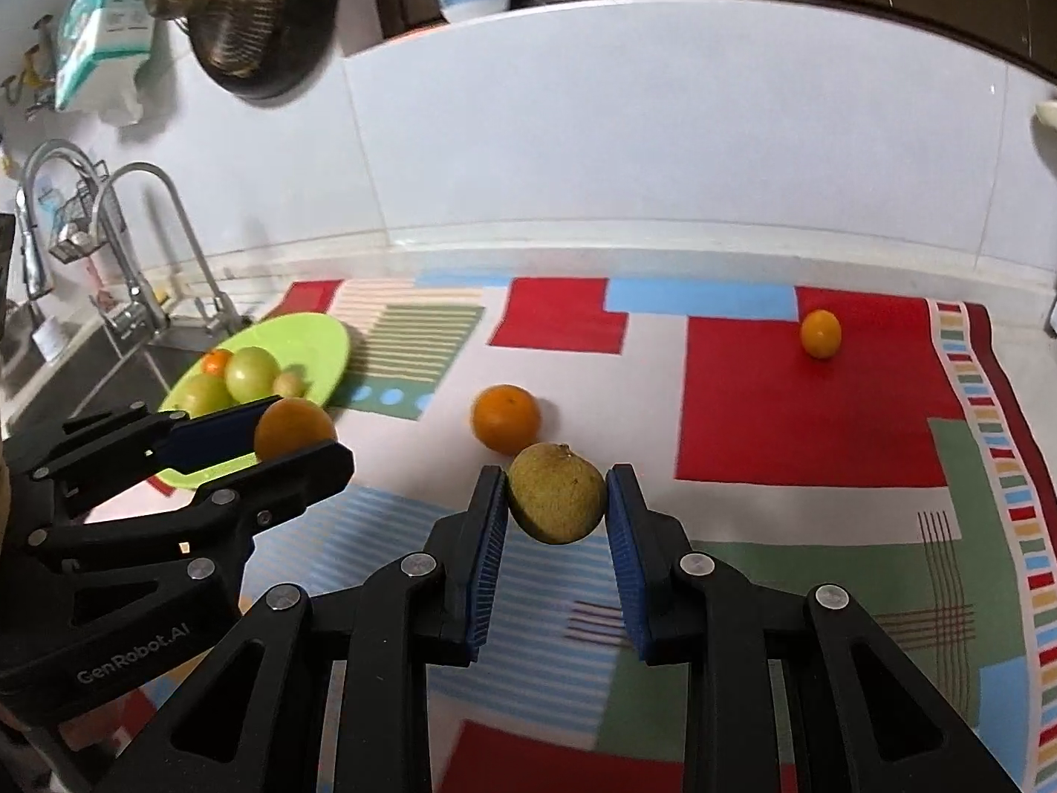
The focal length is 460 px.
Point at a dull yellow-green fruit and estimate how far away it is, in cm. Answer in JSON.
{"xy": [555, 488], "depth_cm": 10.8}
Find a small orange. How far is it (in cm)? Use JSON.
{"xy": [505, 415], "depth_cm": 25.1}
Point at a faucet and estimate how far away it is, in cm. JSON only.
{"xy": [224, 311], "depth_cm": 44.7}
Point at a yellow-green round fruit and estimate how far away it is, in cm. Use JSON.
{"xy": [204, 395], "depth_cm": 28.5}
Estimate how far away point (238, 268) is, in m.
0.518
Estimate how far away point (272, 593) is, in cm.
6.3
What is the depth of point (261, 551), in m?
0.219
